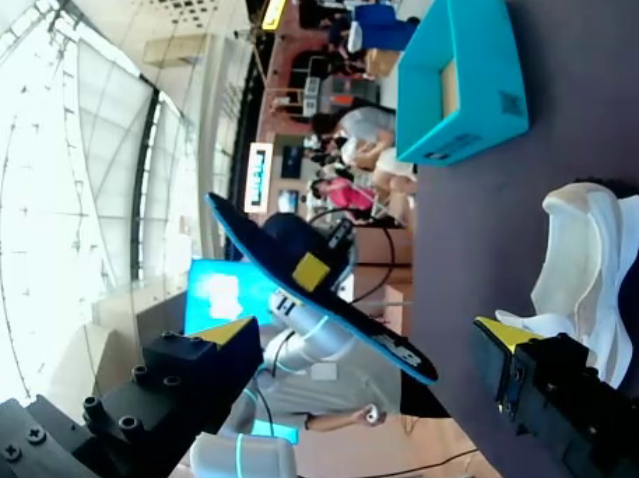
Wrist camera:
Pixel (408, 460) is how far from the camera in feet? Digits only. 8.1
If I'm looking through this camera, how far away is pixel (288, 146) in feet? Digits only. 22.4
How far does pixel (290, 160) sit from pixel (144, 45) in feet? Digits only. 14.6
